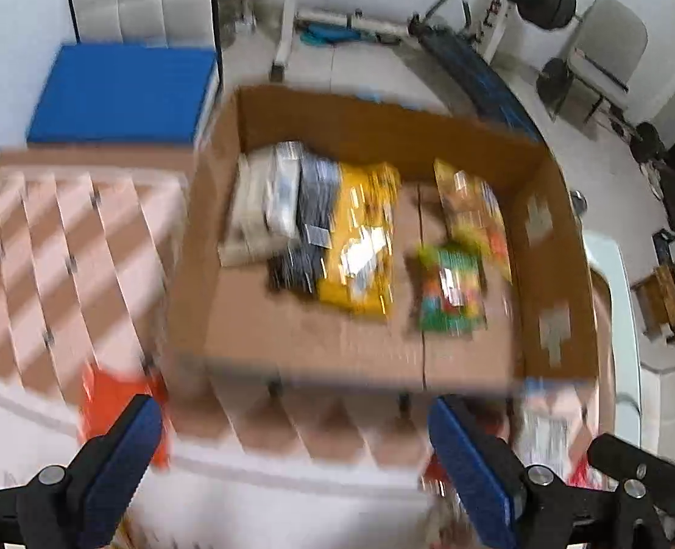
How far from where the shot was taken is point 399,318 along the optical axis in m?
0.358

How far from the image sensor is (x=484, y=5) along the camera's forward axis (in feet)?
4.828

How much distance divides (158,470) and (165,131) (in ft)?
2.269

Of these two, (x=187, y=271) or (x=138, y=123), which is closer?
(x=187, y=271)

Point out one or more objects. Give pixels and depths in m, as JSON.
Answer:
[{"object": "cardboard box", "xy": [230, 269], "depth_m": 0.349}, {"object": "orange packet", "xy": [108, 403], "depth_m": 0.269}, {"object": "yellow bag", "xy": [364, 239], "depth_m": 0.344}, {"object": "pale packet", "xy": [261, 202], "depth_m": 0.329}, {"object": "dark packet", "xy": [309, 220], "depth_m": 0.342}, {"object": "green packet", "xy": [449, 287], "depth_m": 0.346}]

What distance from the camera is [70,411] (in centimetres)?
27.4

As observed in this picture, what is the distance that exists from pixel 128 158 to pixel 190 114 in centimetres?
40.8

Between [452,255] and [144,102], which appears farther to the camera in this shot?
[144,102]

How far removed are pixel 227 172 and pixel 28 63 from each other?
73.7 cm

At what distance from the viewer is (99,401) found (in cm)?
27.3

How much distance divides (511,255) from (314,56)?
1658 mm

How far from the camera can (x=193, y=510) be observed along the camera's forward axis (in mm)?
264

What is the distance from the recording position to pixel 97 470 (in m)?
0.067

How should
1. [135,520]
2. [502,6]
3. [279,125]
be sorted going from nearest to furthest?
[135,520] < [279,125] < [502,6]

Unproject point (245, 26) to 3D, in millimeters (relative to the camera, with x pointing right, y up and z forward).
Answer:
(-449, 1347, 1654)

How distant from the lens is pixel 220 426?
299 mm

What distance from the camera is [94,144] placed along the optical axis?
0.672 m

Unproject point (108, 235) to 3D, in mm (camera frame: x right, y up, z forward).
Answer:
(-247, 46, 351)
